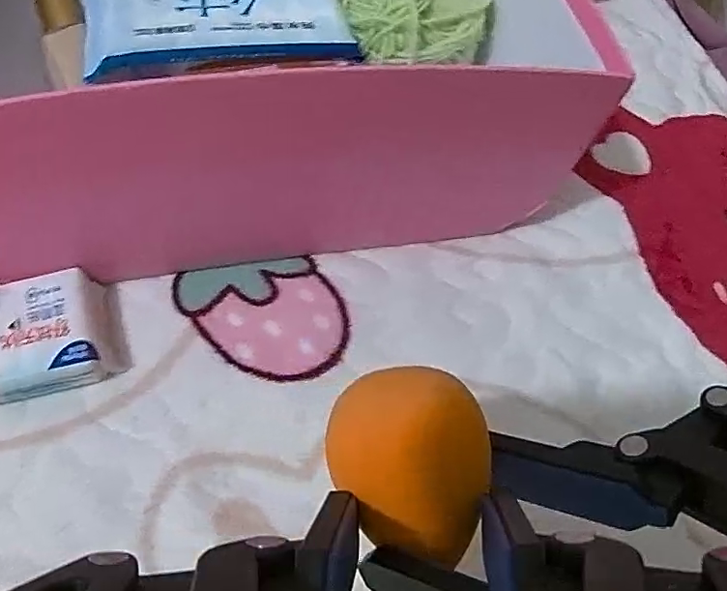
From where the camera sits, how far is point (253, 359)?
0.276m

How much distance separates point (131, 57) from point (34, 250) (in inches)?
3.66

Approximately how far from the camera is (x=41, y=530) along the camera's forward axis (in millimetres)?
222

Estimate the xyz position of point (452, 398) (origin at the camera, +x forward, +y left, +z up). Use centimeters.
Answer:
(15.5, -1.9, -2.2)

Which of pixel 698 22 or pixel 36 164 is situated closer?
pixel 36 164

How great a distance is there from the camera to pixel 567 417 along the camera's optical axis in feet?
0.951

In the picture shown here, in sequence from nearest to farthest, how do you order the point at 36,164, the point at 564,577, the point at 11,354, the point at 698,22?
the point at 564,577
the point at 36,164
the point at 11,354
the point at 698,22

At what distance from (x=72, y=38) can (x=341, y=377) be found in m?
0.194

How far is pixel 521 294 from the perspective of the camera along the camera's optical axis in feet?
1.042

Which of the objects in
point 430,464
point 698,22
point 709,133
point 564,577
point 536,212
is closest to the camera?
point 564,577

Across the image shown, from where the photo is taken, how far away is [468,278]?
317 millimetres

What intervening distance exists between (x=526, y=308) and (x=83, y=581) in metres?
0.256

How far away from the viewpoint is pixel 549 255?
0.332m

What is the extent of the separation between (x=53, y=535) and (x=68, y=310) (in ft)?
0.265

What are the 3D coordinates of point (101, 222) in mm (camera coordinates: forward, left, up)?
(243, 92, 26)

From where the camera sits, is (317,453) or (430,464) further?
(317,453)

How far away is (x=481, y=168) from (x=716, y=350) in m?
0.153

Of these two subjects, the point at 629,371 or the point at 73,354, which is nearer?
the point at 73,354

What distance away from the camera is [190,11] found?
29.7 cm

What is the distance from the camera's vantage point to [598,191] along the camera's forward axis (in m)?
0.359

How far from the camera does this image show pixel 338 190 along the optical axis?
26.8 cm

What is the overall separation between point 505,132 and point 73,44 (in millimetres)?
192

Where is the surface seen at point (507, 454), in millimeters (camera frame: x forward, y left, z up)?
(172, -35, -39)
